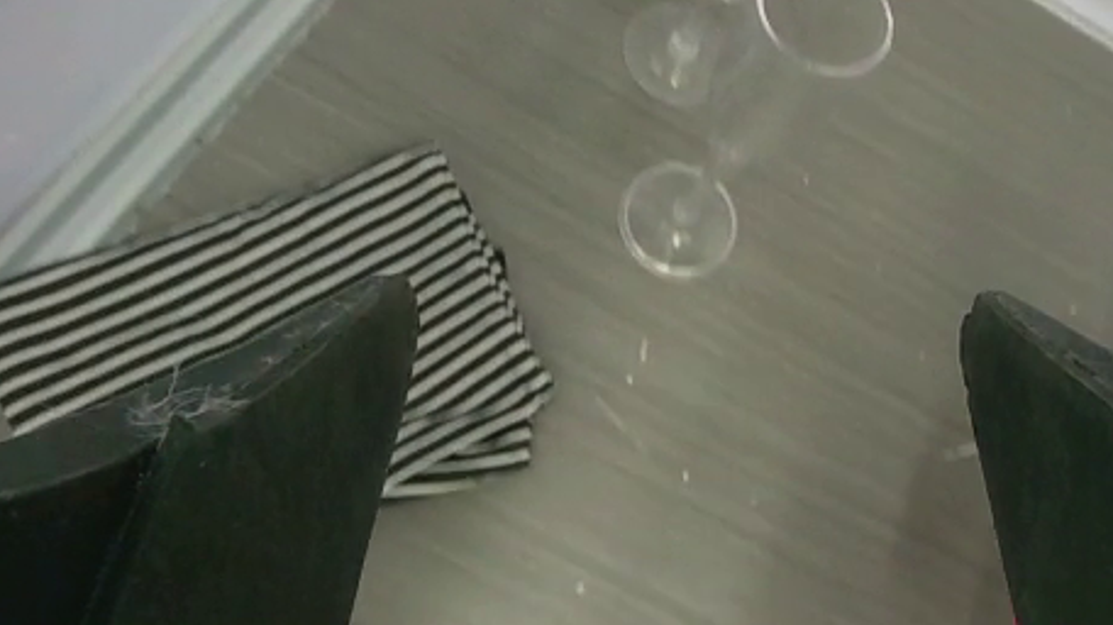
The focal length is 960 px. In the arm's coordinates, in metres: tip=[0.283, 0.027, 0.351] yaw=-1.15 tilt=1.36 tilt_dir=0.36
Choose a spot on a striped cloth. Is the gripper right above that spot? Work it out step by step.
Striped cloth: pixel (74, 333)
Going straight down, the gripper lands at: (485, 542)
Gap right in the image: about -0.186 m
Gap up in the image: about 0.074 m
Image right, in the arm's axes = (cos(yaw), sin(yaw)) = (cos(-1.15), sin(-1.15)) = (0.408, -0.913)
Image up, in the arm's axes = (-sin(yaw), cos(yaw)) = (0.913, 0.408)
Move = gap right * image right + gap up * image up = -0.186 * (0.408, -0.913) + 0.074 * (0.913, 0.408) = (-0.008, 0.200) m
Target = tip + move = (0.283, 0.027) + (-0.008, 0.200) = (0.275, 0.227) m
Length of the move = sqrt((-0.008)^2 + 0.200^2) = 0.200 m
Lined up (within 0.02 m)? 0.200 >= 0.02, so no
